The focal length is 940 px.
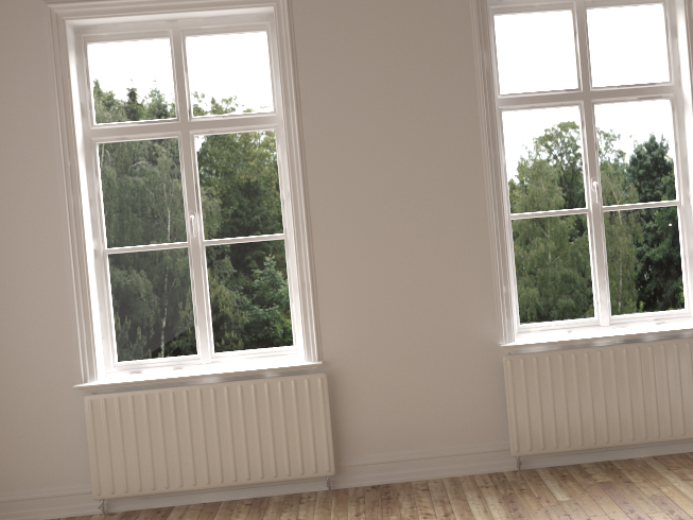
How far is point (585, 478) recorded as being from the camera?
4.64m

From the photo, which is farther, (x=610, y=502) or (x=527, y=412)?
(x=527, y=412)

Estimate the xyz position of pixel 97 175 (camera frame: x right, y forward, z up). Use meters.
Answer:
(-1.31, 5.08, 0.45)

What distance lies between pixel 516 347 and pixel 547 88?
56.1 inches

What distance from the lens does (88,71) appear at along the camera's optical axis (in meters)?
5.06

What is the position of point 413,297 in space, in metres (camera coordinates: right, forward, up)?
(0.35, 4.90, -0.20)

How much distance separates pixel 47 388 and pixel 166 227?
101 centimetres

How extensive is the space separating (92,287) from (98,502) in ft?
3.60

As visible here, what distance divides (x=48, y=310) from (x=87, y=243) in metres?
0.39

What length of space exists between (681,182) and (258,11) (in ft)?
8.08

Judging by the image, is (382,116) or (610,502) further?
(382,116)

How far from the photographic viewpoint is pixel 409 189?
488 centimetres

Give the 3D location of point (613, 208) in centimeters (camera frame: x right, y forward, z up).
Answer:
(147, 507, 28)

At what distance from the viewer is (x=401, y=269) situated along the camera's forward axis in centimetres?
489

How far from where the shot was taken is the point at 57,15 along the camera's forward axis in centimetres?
488

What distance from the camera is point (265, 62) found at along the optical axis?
5067 mm

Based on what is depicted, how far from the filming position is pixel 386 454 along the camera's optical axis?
4931mm

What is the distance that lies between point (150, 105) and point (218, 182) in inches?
21.2

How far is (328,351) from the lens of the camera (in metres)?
4.91

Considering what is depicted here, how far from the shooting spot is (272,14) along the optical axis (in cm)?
504
